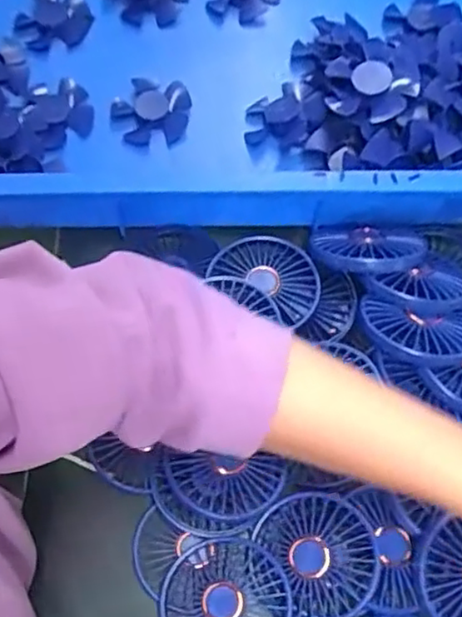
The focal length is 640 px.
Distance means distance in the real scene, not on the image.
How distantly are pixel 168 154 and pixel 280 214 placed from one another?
0.415 ft

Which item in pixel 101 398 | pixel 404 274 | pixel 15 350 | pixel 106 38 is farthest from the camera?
pixel 106 38

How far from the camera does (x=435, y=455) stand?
326 millimetres

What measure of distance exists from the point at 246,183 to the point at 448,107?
0.178 meters

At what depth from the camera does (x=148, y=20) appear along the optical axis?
644 millimetres

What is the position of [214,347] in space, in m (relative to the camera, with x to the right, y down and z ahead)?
(-0.009, 0.021, 0.329)

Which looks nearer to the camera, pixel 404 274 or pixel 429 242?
pixel 404 274

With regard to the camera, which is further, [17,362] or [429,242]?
[429,242]

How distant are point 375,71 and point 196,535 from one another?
384 mm

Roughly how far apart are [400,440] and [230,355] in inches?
3.88

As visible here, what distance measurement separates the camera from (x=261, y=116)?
603 millimetres

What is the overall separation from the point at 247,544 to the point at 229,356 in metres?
0.170

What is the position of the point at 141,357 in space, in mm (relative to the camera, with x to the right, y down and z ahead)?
(-45, 25, 313)

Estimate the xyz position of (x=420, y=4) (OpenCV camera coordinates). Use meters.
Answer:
(0.171, -0.271, 0.652)

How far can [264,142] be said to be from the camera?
23.24 inches

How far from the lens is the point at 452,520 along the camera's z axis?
1.365ft

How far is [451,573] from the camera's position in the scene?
411mm

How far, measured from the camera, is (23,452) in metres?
0.297

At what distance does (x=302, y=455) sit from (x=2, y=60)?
456 millimetres

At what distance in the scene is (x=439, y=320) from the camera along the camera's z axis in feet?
1.557

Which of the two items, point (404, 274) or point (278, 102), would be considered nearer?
point (404, 274)

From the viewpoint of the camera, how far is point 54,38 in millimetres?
623

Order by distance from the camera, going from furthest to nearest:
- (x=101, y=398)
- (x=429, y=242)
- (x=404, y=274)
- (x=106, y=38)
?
(x=106, y=38), (x=429, y=242), (x=404, y=274), (x=101, y=398)
